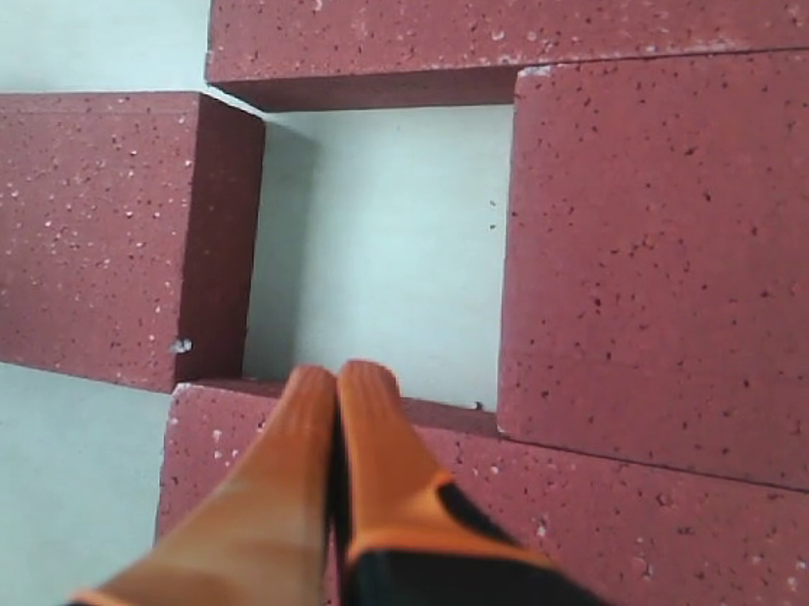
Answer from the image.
Along the line the hand is pointing, how far ahead of the fingertips does the brick at x=70, y=232 lie?
A: 267 millimetres B: 132 millimetres C: 92 millimetres D: 188 millimetres
-> D
Should the jaws be shifted right to match up with the brick at x=70, y=232?
A: No B: Yes
-> A
